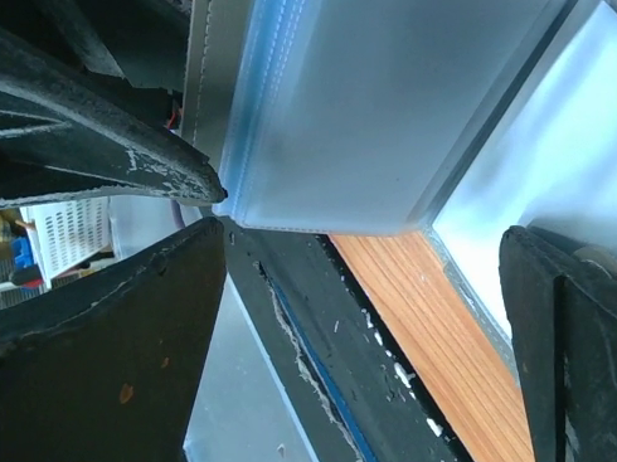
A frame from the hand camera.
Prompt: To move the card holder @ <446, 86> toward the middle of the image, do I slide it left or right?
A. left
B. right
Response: A. left

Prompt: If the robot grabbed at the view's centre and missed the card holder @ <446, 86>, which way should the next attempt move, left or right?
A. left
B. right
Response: B. right

